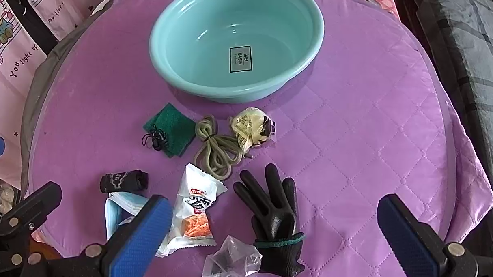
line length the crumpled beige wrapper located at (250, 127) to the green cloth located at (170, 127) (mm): 137
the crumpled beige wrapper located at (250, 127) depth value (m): 0.335
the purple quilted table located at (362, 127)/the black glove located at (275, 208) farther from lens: purple quilted table
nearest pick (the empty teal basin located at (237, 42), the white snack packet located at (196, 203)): white snack packet
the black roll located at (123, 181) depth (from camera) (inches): 12.2
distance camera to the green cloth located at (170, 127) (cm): 36.9
